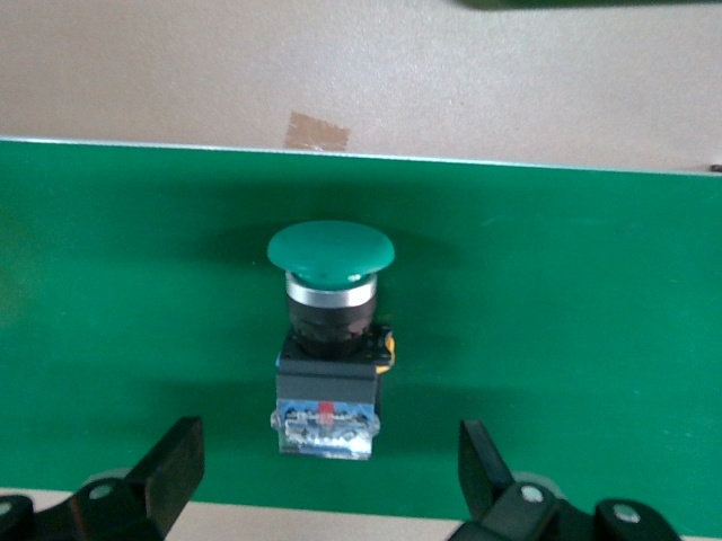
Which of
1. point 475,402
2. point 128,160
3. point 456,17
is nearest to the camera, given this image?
point 128,160

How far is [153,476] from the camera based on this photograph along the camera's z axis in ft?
0.378

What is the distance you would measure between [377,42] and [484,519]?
18.9 centimetres

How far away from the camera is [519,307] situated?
0.510ft

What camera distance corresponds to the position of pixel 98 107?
0.209m

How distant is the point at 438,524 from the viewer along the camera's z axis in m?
0.267

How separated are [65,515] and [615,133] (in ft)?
0.805

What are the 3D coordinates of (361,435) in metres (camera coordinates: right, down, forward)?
(-0.001, 0.054, 0.144)

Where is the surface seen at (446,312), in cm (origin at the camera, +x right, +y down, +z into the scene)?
(3.0, 1.5, 15.7)

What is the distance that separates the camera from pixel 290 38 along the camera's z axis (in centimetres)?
19.7

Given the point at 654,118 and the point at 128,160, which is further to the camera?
the point at 654,118

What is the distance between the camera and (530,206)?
14.6 centimetres

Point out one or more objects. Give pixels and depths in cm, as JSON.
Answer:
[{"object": "green-capped button", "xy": [328, 337], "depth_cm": 13.5}, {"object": "dark-green belt", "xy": [565, 282], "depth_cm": 15.2}]

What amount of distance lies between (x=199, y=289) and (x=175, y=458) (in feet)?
0.188

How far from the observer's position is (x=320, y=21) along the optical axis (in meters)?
0.195

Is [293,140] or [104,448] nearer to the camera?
[104,448]

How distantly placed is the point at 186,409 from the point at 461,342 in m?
0.110

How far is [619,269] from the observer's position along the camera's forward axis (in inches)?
5.93
